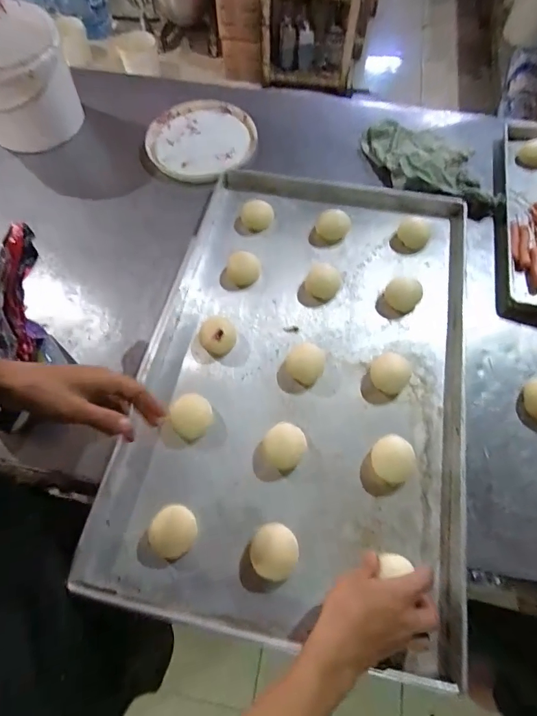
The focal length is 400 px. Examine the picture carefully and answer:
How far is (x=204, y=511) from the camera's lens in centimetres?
51.7

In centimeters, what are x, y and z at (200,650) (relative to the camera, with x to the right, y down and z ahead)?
(-18.9, 81.5, 110.4)

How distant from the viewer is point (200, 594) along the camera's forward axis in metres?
0.47

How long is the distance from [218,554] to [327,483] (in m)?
0.17

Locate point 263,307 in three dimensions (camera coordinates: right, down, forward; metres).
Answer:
(-0.008, -0.082, 0.646)

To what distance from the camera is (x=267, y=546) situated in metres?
0.47

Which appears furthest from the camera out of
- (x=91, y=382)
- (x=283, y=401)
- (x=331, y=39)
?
(x=331, y=39)

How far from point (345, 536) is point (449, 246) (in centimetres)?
50.6

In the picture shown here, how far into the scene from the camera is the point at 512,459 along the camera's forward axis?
54.4 cm

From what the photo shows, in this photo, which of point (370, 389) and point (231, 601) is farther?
point (370, 389)

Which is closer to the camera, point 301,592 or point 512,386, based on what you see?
point 301,592

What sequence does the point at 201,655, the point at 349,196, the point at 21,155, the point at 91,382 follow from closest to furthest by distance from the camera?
1. the point at 91,382
2. the point at 349,196
3. the point at 21,155
4. the point at 201,655

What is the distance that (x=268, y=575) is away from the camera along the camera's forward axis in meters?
0.46

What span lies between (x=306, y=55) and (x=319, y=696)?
283.8cm

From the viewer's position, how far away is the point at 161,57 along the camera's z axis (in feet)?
7.61

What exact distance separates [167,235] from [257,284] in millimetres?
233

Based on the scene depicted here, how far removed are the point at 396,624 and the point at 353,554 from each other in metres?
0.11

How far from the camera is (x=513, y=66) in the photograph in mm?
1887

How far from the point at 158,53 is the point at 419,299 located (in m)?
2.54

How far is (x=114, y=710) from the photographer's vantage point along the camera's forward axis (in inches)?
18.54

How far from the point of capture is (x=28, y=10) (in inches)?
30.27

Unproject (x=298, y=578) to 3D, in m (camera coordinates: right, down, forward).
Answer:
(0.037, 0.268, 0.482)

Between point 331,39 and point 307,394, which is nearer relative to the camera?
point 307,394
